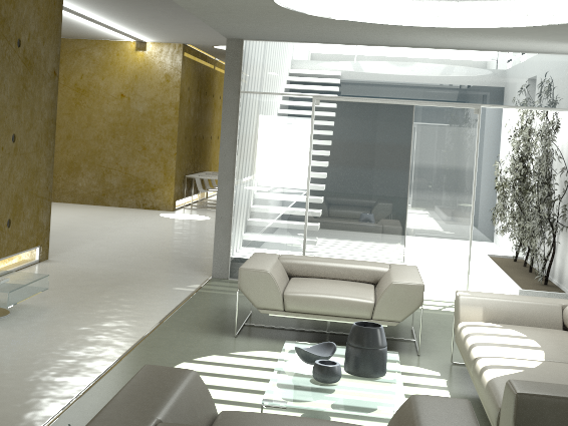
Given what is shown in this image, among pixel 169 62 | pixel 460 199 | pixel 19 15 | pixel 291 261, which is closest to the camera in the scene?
pixel 291 261

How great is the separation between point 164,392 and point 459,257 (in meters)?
6.50

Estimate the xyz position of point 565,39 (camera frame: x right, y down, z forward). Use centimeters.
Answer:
(258, -160, 831)

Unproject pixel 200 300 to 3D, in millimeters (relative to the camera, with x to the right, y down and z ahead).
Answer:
(-821, 850, 8732)

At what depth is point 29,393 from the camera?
542cm

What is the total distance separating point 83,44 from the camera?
1724 cm

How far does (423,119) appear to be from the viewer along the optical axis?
9.69 metres

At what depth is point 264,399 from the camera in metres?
5.04

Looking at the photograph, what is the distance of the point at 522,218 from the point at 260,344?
17.1ft

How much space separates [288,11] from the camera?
7365 millimetres

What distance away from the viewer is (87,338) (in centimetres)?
688

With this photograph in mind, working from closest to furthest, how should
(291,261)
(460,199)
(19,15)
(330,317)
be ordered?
(330,317), (291,261), (19,15), (460,199)

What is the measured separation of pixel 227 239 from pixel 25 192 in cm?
229

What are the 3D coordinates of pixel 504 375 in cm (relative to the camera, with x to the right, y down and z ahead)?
(121, 89, 510)

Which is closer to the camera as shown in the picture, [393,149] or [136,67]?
[393,149]

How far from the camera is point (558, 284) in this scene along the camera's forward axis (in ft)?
34.6

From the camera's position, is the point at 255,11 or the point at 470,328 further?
the point at 255,11

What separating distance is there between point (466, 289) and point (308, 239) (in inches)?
69.2

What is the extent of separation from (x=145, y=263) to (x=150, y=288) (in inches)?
64.3

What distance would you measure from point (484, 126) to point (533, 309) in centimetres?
944

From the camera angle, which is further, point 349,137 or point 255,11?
point 349,137

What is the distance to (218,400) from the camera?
18.4 ft

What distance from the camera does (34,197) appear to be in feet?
32.4
